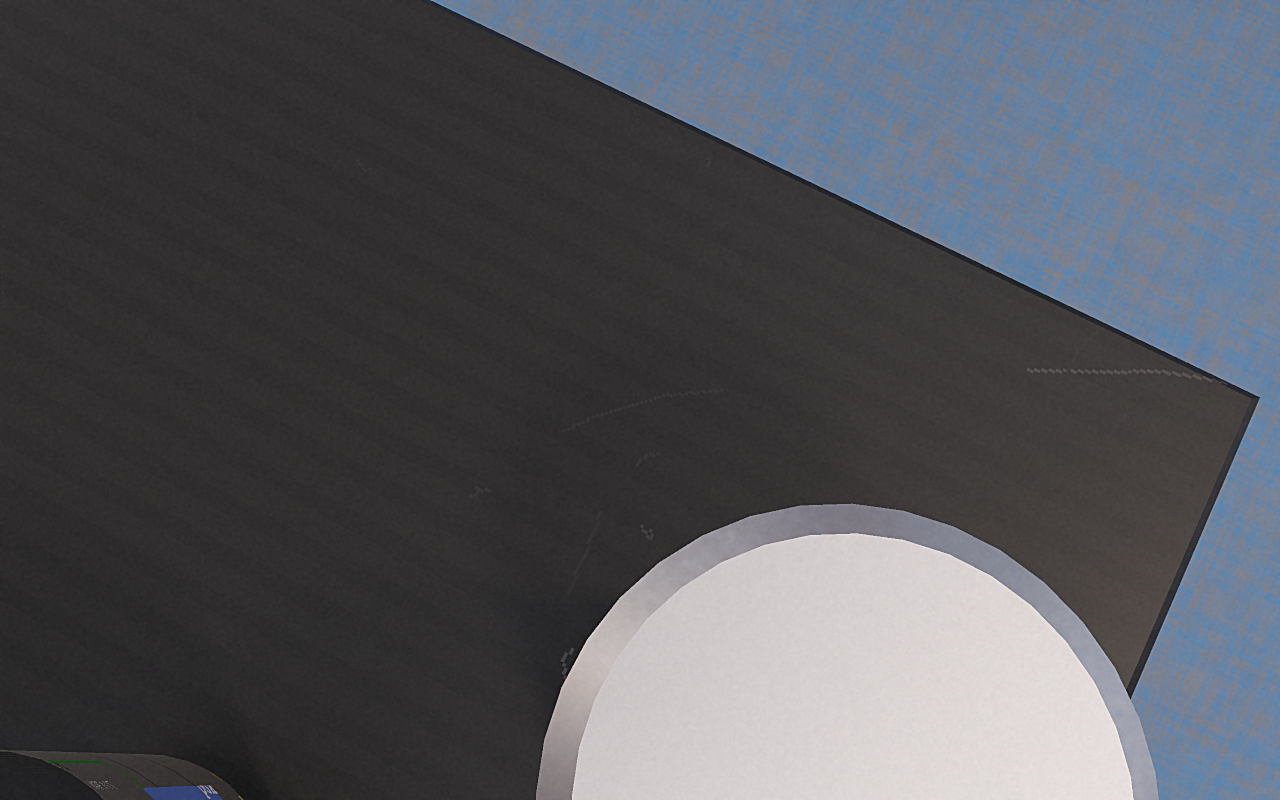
Is the point at [762, 743] nearer to the point the photo was taken from than the point at [707, 520]? (Y/N)
Y
What depth would a depth sensor at the camera report for the point at [712, 70] (centimetres)? Just the number.
106.6
How far back is the point at [1217, 626] relative to the point at [514, 578], as seen by the camera (centimetres)? Just the number.
68.5
